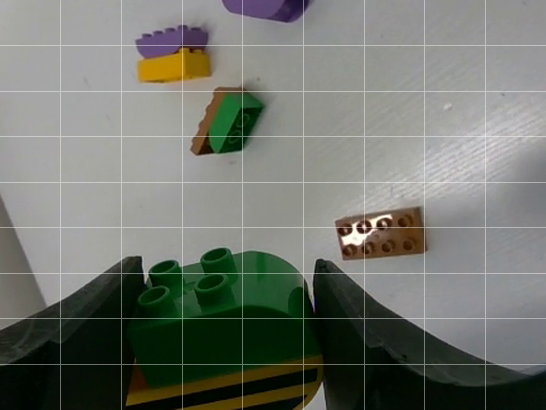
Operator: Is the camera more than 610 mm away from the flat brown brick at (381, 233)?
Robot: no
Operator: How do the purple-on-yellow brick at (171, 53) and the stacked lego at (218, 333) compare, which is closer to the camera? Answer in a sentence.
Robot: Between the stacked lego at (218, 333) and the purple-on-yellow brick at (171, 53), the nearer to the camera turns out to be the stacked lego.
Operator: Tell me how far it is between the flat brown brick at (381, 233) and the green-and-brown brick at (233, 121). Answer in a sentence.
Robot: The estimated distance from the green-and-brown brick at (233, 121) to the flat brown brick at (381, 233) is 145 mm.
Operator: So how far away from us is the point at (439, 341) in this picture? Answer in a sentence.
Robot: The distance between the lens and the point at (439, 341) is 88 mm.
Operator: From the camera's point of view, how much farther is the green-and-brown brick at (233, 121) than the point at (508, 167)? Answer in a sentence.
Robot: The green-and-brown brick at (233, 121) is more remote from the camera than the point at (508, 167) by 85 mm.
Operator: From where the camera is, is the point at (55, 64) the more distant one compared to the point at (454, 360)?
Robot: yes
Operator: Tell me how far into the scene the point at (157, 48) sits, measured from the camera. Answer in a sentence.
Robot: The scene depth at the point at (157, 48) is 433 mm.
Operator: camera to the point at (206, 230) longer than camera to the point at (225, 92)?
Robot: yes
